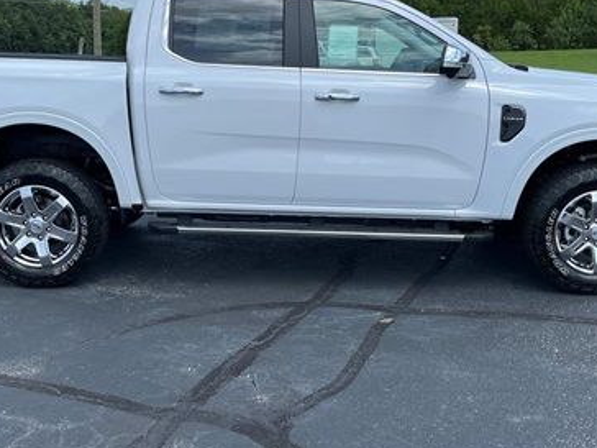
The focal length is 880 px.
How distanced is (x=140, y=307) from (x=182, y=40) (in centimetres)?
171

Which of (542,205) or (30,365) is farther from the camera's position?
(542,205)

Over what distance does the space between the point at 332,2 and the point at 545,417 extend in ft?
9.61

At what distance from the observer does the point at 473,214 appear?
561 centimetres

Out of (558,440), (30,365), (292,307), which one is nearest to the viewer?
(558,440)

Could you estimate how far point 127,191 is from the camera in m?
5.63

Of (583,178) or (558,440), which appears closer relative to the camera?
(558,440)

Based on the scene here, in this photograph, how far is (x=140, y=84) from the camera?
5483 millimetres

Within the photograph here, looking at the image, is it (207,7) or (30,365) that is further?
(207,7)

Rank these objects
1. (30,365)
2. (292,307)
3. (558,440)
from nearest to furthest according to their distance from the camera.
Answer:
1. (558,440)
2. (30,365)
3. (292,307)

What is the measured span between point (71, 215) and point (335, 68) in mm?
1946

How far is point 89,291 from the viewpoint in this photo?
5732 millimetres

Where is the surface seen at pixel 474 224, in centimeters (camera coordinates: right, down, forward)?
(114, 0, 572)

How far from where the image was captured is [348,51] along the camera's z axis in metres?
5.52

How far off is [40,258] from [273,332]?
1747 millimetres

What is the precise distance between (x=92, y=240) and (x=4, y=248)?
0.59 meters

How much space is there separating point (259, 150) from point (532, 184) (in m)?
1.78

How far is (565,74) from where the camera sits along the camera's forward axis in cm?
594

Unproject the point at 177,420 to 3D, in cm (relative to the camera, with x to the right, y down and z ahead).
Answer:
(-52, 85, 383)

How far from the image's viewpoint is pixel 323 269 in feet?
20.5

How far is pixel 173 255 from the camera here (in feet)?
21.8

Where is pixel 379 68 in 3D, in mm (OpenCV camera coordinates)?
(506, -974, 5490)

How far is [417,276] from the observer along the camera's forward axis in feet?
20.1
